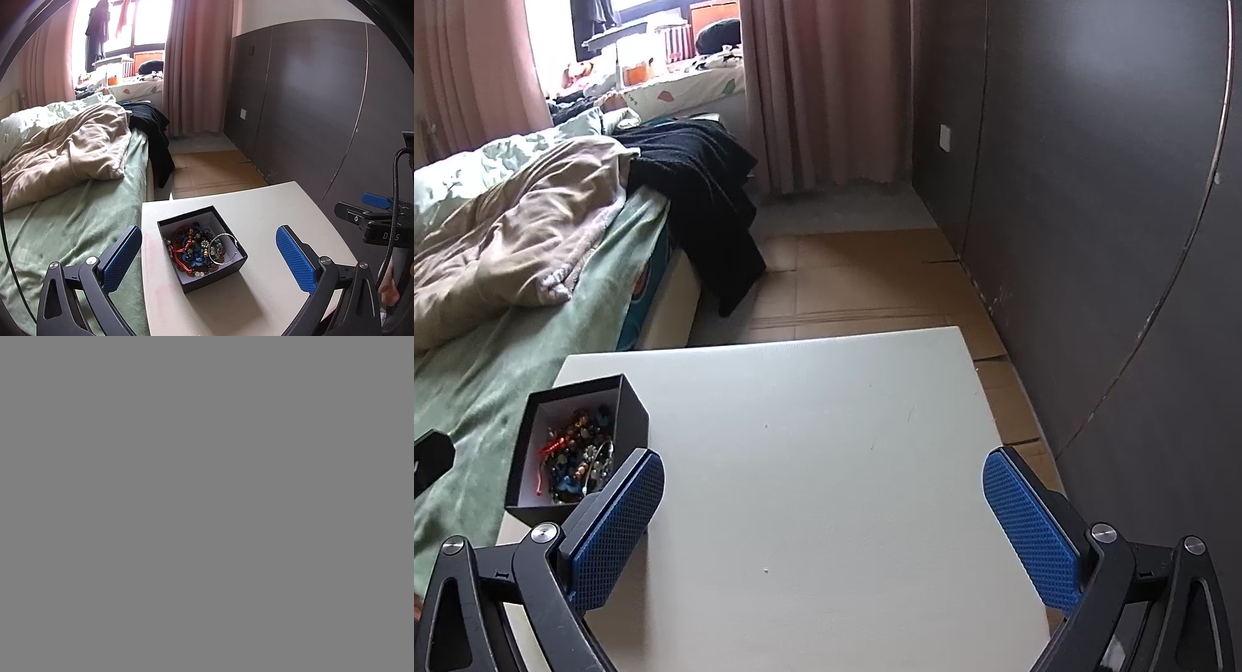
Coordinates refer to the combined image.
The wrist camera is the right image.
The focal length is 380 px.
- camera range to the spot at pixel (x=1086, y=268): 57.3cm
- depth of the bare table near (x=816, y=413): 31.4cm
- depth to the spot at pixel (x=723, y=298): 109.3cm
- depth of the spot at pixel (x=947, y=134): 115.8cm
- farther from camera (the spot at pixel (x=546, y=250) vs the spot at pixel (x=826, y=482)): the spot at pixel (x=546, y=250)
